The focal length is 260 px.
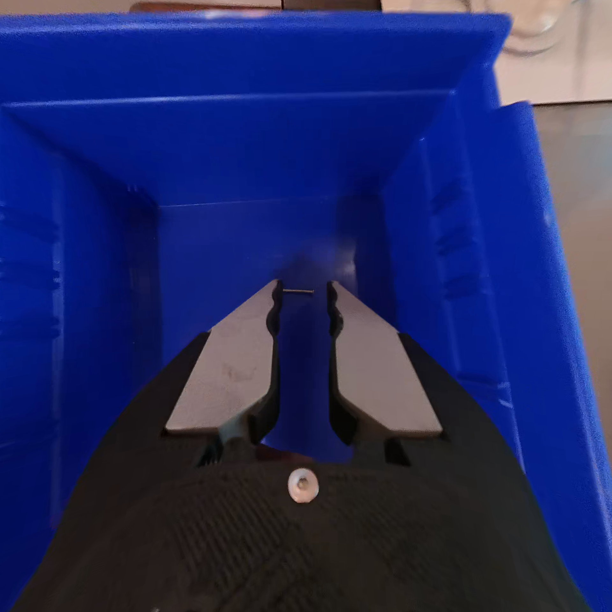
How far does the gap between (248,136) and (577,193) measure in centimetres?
25.7

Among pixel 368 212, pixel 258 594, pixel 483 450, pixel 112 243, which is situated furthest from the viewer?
pixel 368 212

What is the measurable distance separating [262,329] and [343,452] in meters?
0.12

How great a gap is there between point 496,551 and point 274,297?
0.10 meters

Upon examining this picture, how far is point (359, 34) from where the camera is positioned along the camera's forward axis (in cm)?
9.5

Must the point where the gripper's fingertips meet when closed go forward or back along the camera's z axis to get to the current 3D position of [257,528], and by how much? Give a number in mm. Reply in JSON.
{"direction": "back", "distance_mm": 108}

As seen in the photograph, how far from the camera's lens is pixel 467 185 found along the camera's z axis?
0.12m

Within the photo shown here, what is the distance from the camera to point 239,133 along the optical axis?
0.431 ft

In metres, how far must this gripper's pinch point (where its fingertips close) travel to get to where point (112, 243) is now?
0.12

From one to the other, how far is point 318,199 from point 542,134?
7.67 inches

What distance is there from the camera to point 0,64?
0.302 ft

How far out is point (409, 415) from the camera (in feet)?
0.22

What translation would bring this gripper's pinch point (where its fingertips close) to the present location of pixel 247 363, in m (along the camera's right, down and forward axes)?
(-0.018, 0.033, -0.071)

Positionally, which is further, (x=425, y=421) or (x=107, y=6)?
(x=107, y=6)

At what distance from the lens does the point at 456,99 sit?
119 millimetres

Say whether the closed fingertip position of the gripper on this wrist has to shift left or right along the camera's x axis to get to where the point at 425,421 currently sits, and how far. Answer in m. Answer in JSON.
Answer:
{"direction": "right", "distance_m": 0.031}

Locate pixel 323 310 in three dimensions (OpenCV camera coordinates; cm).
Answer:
(1.2, 0.3, 18.1)

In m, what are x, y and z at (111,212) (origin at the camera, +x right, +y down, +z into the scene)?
(-0.123, -0.059, 0.161)

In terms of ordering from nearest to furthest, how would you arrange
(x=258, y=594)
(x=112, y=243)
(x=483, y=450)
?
(x=258, y=594) → (x=483, y=450) → (x=112, y=243)

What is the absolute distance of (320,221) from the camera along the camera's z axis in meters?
0.19

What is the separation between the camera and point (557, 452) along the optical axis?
0.09 m

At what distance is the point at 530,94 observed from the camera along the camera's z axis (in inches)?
8.20

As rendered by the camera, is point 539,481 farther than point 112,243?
No

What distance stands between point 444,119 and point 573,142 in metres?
0.18

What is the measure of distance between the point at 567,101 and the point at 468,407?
0.965 feet

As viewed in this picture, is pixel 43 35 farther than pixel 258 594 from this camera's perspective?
Yes

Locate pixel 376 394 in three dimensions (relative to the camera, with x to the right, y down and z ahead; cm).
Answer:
(2.0, 2.5, 7.2)
